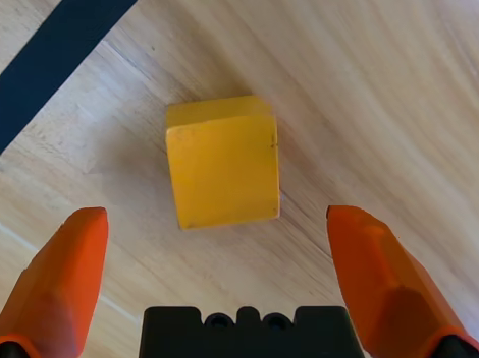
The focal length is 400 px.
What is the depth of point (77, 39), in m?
0.156
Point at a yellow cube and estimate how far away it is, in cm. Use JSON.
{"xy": [221, 140], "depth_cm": 13.6}
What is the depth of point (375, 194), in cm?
19.4
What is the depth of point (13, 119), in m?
0.167
